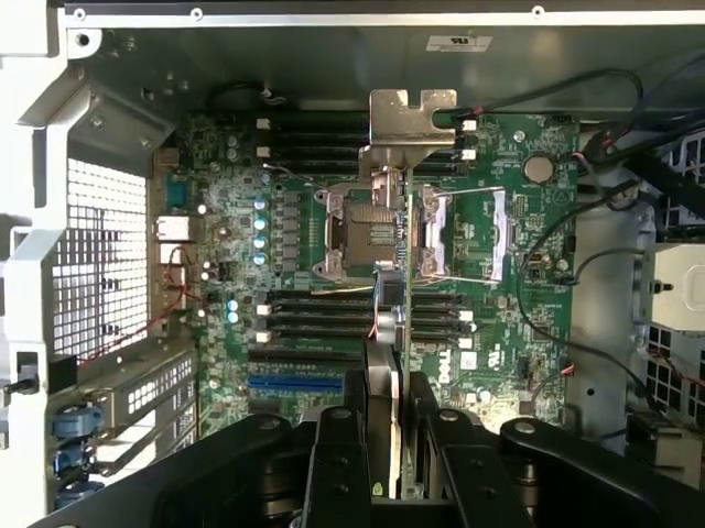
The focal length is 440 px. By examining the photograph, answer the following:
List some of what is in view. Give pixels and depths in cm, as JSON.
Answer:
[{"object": "motherboard", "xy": [221, 231], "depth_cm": 32.4}, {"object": "gpu", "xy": [410, 132], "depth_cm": 12.5}]

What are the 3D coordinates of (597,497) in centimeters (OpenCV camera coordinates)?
(4.9, 4.5, 8.5)

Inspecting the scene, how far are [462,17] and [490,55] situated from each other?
57 millimetres

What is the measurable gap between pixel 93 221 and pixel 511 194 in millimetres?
274

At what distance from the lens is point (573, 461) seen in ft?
0.294

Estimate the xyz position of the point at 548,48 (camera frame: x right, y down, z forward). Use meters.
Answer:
(0.095, -0.106, 0.207)

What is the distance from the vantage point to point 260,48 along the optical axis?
0.684 feet

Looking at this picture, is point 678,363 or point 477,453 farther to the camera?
point 678,363

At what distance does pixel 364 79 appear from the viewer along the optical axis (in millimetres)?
264

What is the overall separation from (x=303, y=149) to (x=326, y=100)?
0.039m

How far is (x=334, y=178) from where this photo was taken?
1.068 ft

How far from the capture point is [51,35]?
180mm

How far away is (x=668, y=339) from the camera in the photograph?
304mm

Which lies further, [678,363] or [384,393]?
[678,363]

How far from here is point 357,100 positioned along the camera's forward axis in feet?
1.002

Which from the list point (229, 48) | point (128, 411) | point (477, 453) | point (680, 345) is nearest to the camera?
point (477, 453)

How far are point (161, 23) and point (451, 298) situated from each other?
24.2 cm

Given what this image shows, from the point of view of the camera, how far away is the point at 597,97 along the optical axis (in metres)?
0.274
